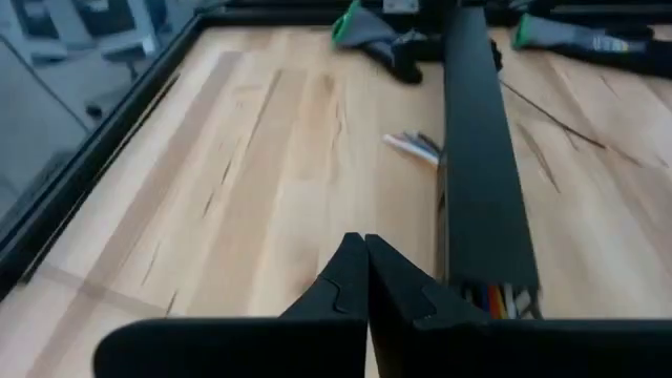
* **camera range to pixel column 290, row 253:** 10 inches.
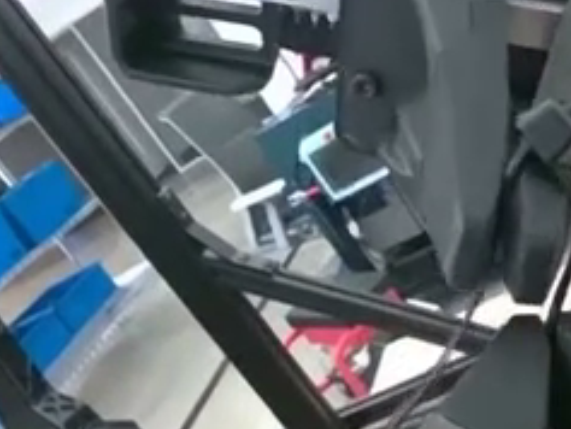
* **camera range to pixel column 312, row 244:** 128 inches.
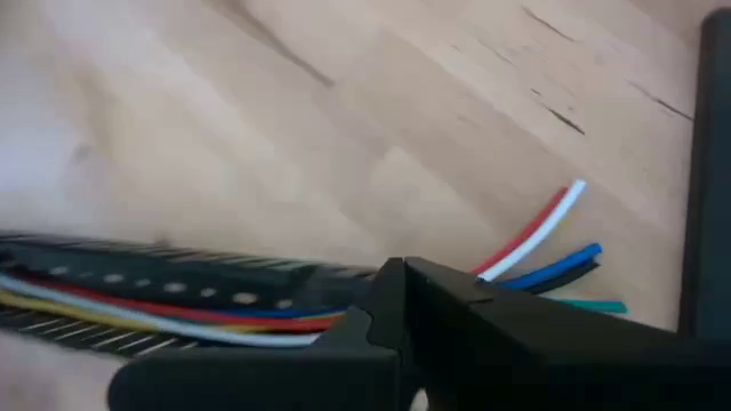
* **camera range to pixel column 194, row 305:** 8 inches.
